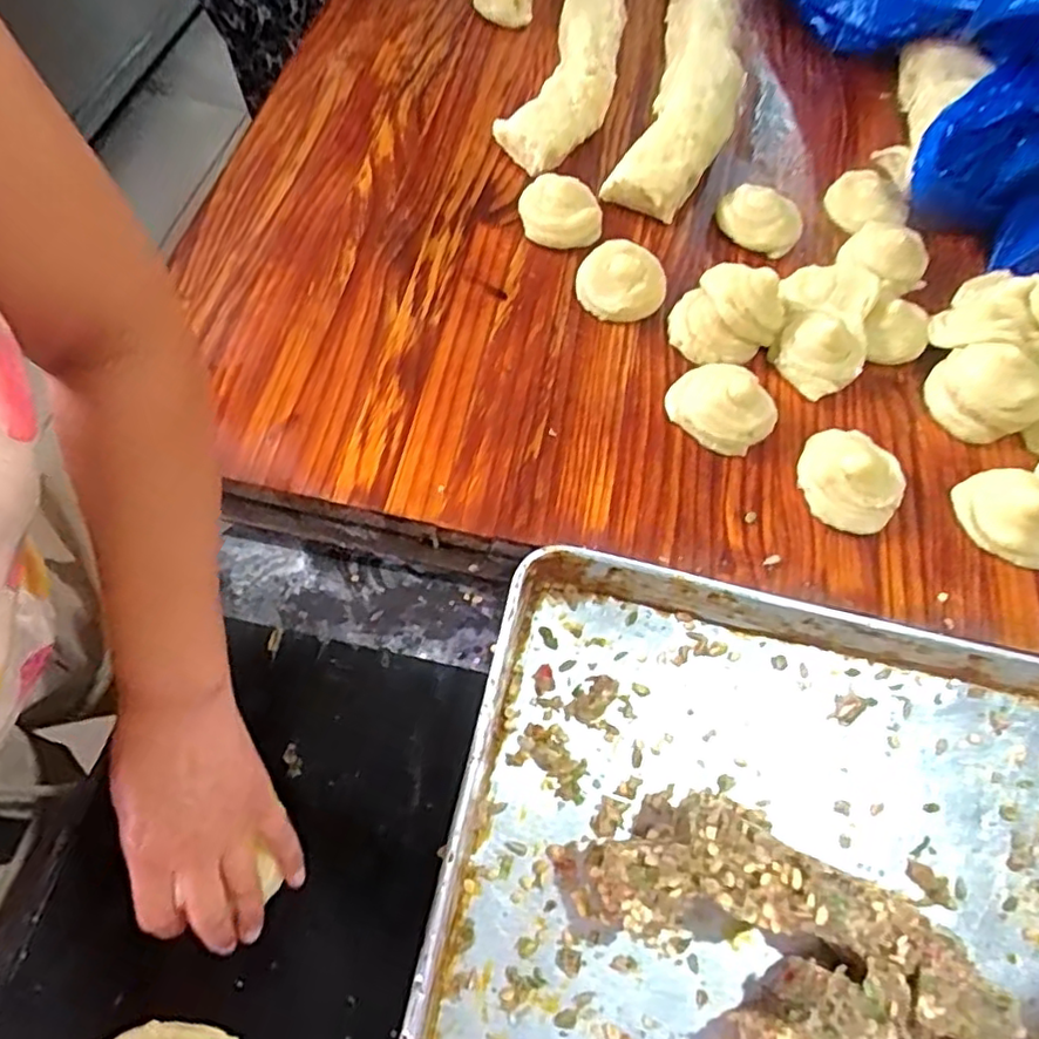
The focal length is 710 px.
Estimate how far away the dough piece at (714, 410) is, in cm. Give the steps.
Opposite edges: (686, 372), (758, 443)
Actual size ≈ 8.4 cm
Size in pixels = √((758 - 686)² + (443 - 372)²) = 101 px
Distance from the camera = focal length · actual size / size in pixels = 710 · 8.4 / 101 = 59.0 cm
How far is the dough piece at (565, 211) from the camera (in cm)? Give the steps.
Opposite edges: (518, 212), (602, 212)
Actual size ≈ 8.1 cm
Size in pixels = 602 - 518 = 84 px
Distance from the camera = focal length · actual size / size in pixels = 710 · 8.1 / 84 = 68.5 cm
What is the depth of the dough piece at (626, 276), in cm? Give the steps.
Opposite edges: (574, 281), (667, 281)
Actual size ≈ 8.4 cm
Size in pixels = 667 - 574 = 93 px
Distance from the camera = focal length · actual size / size in pixels = 710 · 8.4 / 93 = 64.1 cm
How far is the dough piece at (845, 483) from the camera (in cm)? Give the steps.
Opposite edges: (796, 482), (906, 482)
Actual size ≈ 8.7 cm
Size in pixels = 906 - 796 = 110 px
Distance from the camera = focal length · actual size / size in pixels = 710 · 8.7 / 110 = 56.2 cm
